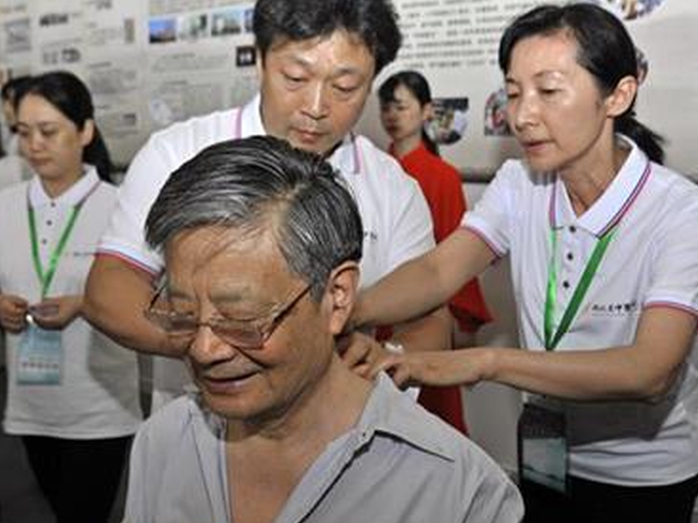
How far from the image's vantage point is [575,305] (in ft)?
4.89

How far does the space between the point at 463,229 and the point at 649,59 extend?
4.43ft

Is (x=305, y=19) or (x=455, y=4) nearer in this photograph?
(x=305, y=19)

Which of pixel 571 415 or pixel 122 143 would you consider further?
pixel 122 143

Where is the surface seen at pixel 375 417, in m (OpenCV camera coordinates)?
(0.03, 0.19, 0.94)

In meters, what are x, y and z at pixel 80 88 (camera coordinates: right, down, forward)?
(-0.75, -0.48, 2.19)

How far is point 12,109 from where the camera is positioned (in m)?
2.41

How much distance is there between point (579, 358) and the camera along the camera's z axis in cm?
126

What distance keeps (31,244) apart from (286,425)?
1.50m

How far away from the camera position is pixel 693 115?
8.50ft

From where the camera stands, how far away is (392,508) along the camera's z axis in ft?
2.97

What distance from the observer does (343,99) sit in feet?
4.65

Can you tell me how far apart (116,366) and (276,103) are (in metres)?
1.04

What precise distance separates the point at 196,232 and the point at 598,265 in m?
0.86

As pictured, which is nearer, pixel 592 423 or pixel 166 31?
pixel 592 423

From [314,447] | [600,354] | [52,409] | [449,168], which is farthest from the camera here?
[449,168]

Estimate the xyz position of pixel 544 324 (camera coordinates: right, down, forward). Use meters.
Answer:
(0.37, 0.12, 1.54)

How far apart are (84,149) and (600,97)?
65.0 inches

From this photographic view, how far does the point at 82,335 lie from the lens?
83.5 inches

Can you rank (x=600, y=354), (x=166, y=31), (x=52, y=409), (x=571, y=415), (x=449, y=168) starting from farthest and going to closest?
(x=166, y=31) > (x=449, y=168) > (x=52, y=409) > (x=571, y=415) > (x=600, y=354)

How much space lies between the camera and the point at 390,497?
91 cm

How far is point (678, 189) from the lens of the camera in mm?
1430

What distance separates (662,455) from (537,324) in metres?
0.32
